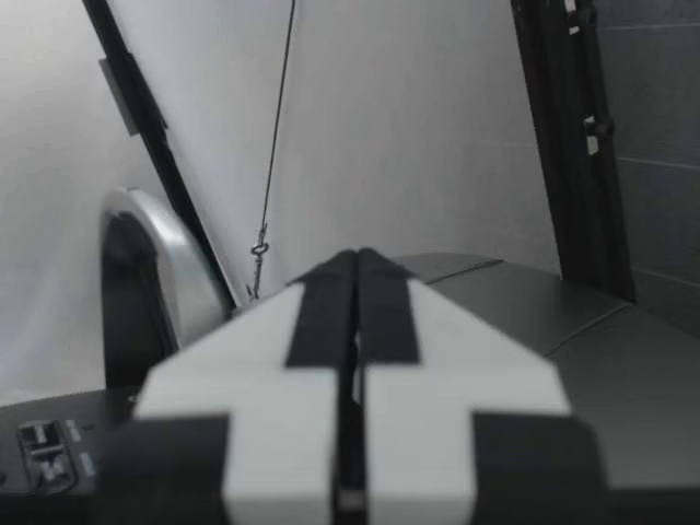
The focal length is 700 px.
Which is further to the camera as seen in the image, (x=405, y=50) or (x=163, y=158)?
(x=163, y=158)

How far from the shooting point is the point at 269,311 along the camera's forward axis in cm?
9.0

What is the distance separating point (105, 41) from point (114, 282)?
536mm

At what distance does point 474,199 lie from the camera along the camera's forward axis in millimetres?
355

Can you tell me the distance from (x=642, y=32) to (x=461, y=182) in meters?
0.13

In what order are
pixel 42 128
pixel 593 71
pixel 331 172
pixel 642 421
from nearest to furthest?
pixel 642 421 → pixel 593 71 → pixel 331 172 → pixel 42 128

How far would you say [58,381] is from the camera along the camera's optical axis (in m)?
0.87

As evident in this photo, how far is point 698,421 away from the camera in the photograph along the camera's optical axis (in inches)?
7.32

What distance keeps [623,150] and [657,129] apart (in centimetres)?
1.7

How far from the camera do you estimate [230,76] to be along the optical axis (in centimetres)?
52.9

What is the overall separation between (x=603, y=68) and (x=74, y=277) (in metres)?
0.69

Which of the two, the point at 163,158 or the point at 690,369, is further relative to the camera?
the point at 163,158

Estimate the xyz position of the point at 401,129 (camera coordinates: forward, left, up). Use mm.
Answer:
(377, -30, 77)

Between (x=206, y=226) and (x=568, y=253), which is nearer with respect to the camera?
(x=568, y=253)

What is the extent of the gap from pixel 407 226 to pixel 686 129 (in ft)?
0.66

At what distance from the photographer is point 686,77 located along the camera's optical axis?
232 millimetres

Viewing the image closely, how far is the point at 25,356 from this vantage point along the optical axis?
33.04 inches

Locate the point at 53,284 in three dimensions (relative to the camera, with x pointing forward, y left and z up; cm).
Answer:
(80.8, 34.1, -1.5)

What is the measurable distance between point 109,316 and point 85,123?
56.5 cm

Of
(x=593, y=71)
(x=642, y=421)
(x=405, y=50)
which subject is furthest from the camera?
(x=405, y=50)

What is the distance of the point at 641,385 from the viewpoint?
204 millimetres

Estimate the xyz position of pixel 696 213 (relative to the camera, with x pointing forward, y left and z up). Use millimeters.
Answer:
(257, -129, 22)

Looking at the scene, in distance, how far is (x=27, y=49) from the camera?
2.279 feet
